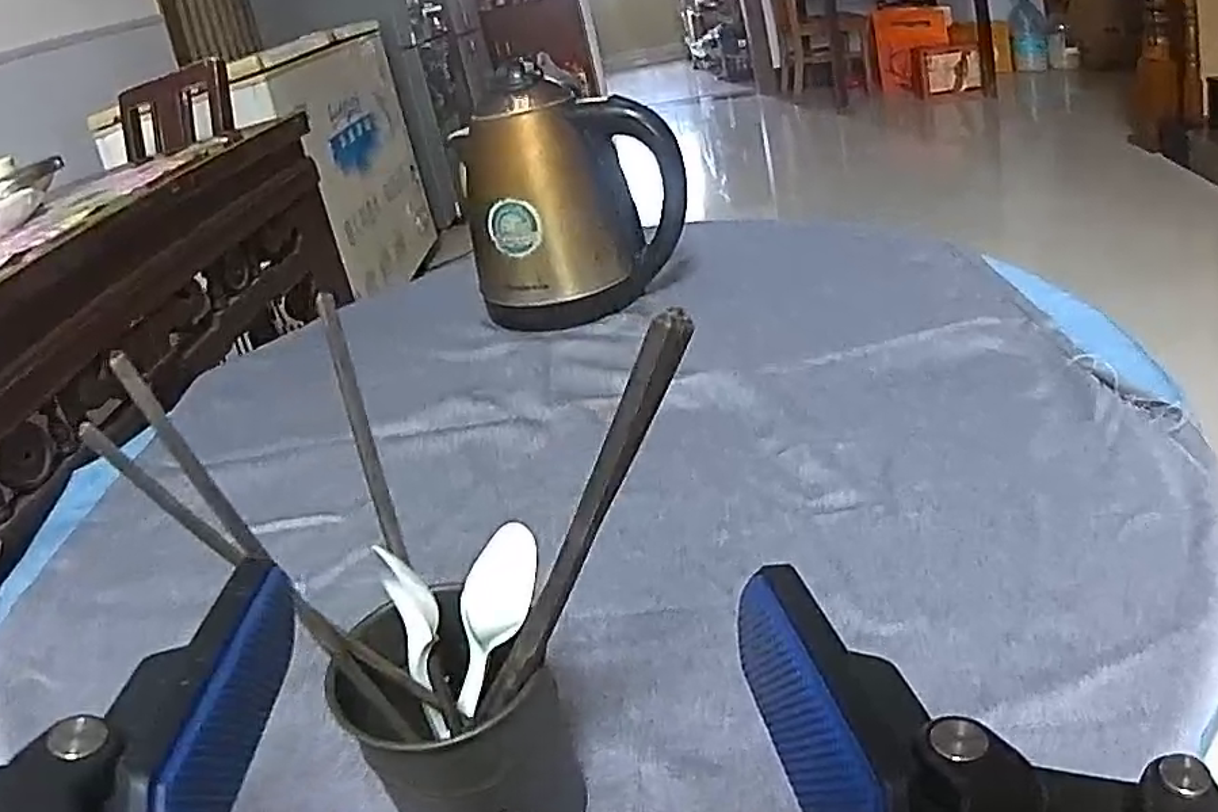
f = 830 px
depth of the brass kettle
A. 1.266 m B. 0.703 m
B.
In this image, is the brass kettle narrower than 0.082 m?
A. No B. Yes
A.
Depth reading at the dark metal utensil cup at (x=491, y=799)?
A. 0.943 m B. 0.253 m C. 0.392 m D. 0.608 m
B.
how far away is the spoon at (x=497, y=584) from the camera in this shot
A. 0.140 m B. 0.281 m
B.
